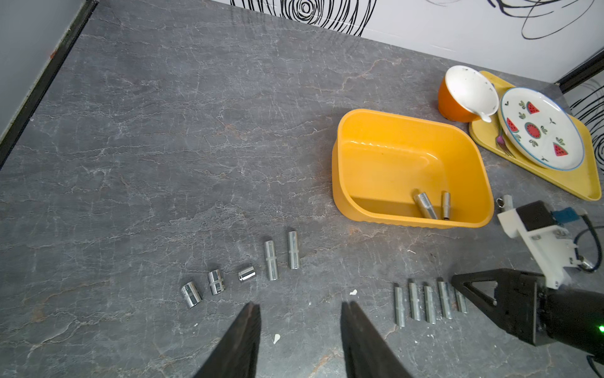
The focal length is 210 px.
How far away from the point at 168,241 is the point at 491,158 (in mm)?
609

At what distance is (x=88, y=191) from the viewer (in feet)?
0.918

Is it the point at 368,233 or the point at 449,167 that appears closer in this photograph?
the point at 368,233

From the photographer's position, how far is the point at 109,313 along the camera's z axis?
0.241m

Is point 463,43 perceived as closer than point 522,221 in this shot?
No

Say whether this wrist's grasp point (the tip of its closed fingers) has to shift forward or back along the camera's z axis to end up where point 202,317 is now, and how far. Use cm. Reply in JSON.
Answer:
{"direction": "forward", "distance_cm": 16.1}

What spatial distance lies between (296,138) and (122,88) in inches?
11.38

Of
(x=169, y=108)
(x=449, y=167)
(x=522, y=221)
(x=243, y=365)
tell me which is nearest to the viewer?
(x=243, y=365)

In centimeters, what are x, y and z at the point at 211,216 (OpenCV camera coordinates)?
(-12.5, 3.4, 29.8)

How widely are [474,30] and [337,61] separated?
1.169 feet

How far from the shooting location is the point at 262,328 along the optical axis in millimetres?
264

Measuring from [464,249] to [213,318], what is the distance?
40.0 cm

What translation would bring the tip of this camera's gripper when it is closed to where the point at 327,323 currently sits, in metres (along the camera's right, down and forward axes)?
(0.037, 0.114, 0.184)

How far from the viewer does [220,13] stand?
43.8cm

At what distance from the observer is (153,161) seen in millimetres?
309

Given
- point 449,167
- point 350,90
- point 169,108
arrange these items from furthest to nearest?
1. point 350,90
2. point 449,167
3. point 169,108

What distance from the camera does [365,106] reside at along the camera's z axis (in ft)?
1.393

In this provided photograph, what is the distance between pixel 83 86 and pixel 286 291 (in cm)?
42.5

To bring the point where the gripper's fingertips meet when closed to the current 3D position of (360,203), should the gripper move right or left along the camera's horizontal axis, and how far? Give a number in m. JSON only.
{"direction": "right", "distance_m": 0.098}

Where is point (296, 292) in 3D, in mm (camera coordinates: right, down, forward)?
(-4, 128, 285)

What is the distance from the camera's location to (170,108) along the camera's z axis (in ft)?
1.126

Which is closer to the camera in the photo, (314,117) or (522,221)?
(522,221)

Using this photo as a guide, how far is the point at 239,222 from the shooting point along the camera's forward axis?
0.303 metres

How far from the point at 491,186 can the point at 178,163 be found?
56.8 cm

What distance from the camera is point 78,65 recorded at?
33.9cm

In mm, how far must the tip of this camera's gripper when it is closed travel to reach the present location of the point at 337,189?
217

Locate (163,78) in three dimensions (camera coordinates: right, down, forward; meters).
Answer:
(-0.232, -0.180, 0.360)
